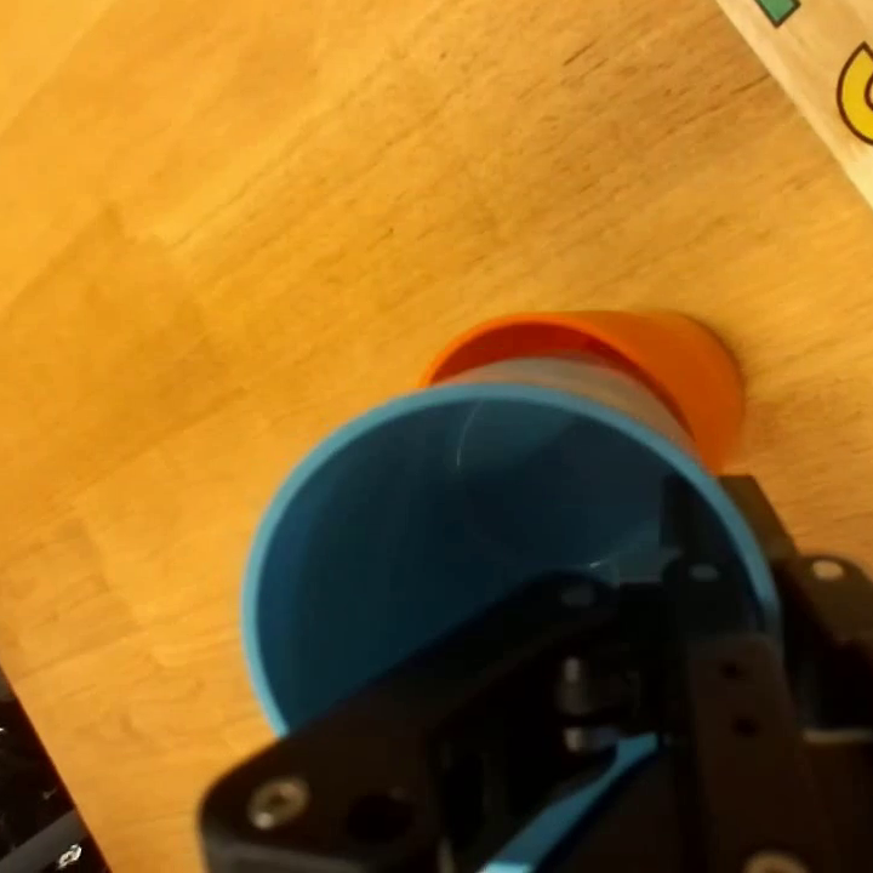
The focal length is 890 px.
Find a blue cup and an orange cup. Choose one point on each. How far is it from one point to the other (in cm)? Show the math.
Blue cup: pixel (483, 489), depth ≈ 19.7 cm
Orange cup: pixel (650, 343), depth ≈ 20.5 cm
Gap in the image plane ≈ 5.0 cm
Depth gap = 20.5 − 19.7 = 0.8 cm
Distance = √(gap in the image plane² + depth gap²) = √(5.0² + 0.8²) = 5.1 cm
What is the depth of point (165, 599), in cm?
43.8
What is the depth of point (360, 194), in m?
0.314
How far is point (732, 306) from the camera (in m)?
0.263
